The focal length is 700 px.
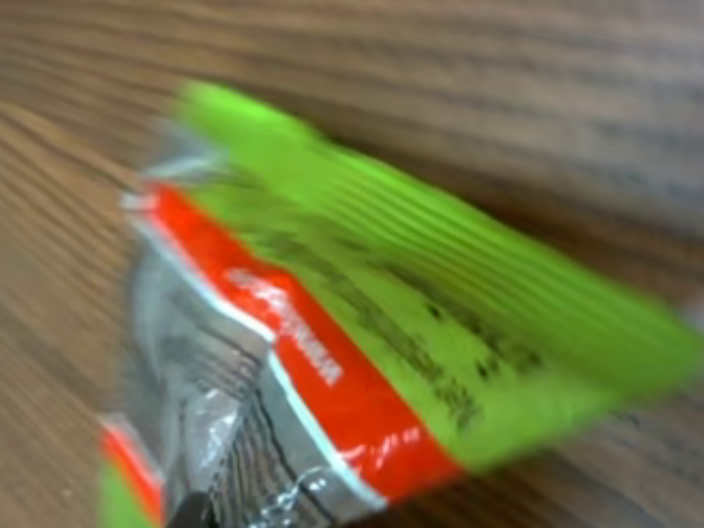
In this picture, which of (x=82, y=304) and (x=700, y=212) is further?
(x=82, y=304)

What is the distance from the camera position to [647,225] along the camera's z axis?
0.14 metres

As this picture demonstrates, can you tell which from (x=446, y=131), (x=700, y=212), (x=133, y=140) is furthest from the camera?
(x=133, y=140)

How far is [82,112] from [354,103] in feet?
0.33

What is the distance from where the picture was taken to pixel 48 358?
234 millimetres

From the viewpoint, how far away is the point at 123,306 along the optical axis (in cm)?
21.3

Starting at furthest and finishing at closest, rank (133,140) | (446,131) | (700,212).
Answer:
(133,140) → (446,131) → (700,212)

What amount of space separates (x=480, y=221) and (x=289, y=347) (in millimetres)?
68

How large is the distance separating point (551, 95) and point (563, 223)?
0.03 meters

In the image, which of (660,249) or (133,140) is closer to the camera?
(660,249)

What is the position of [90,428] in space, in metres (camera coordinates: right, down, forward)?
(-0.089, 0.057, 0.225)

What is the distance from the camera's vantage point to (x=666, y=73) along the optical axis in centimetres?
14.2

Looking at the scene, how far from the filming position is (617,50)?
146mm

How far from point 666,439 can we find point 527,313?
3.5cm

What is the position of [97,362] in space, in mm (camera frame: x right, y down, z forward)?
(-85, 33, 221)

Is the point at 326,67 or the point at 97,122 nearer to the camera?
the point at 326,67

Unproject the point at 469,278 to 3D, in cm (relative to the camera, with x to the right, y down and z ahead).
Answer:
(2.3, 0.3, 14.9)

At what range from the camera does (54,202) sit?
227 millimetres

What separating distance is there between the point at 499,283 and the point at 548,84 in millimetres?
42

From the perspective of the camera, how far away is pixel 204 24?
19.3cm

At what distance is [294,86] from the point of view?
180mm

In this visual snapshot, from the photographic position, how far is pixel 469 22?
0.520ft

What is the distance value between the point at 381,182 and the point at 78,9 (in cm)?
12.7
